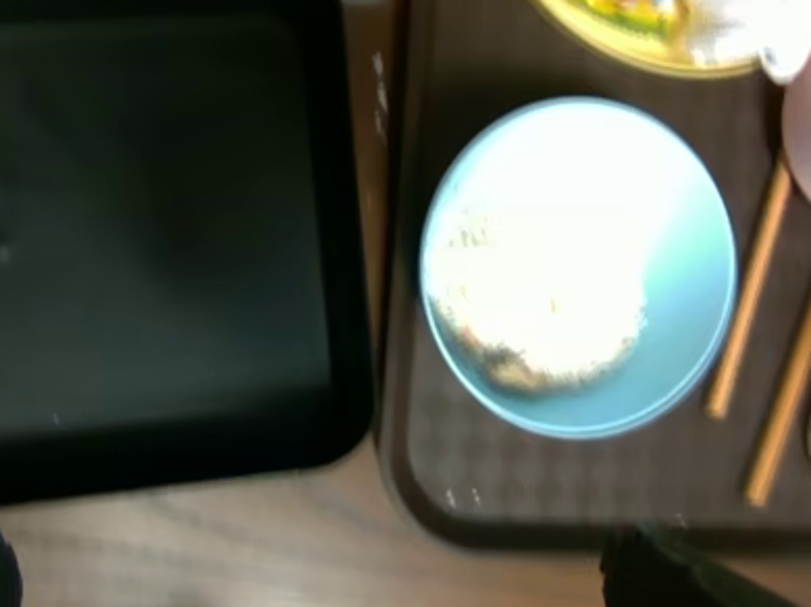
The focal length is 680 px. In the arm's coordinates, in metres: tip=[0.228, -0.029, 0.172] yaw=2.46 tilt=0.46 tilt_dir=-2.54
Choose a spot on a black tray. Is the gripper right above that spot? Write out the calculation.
Black tray: pixel (3, 283)
Going straight down, the gripper lands at: (242, 399)
Error right in the image ≈ -0.092 m
Error up in the image ≈ 0.045 m
Image right, in the arm's axes = (cos(yaw), sin(yaw)) = (cos(2.46), sin(2.46)) = (-0.777, 0.630)
Image up, in the arm's axes = (-sin(yaw), cos(yaw)) = (-0.630, -0.777)
Move = error right * image right + error up * image up = -0.092 * (-0.777, 0.630) + 0.045 * (-0.630, -0.777) = (0.043, -0.093) m
Goal = tip + move = (0.228, -0.029) + (0.043, -0.093) = (0.271, -0.122) m
Distance to move = sqrt(0.043^2 + (-0.093)^2) = 0.102 m
Lined up (within 0.02 m)? 0.102 >= 0.02, so no
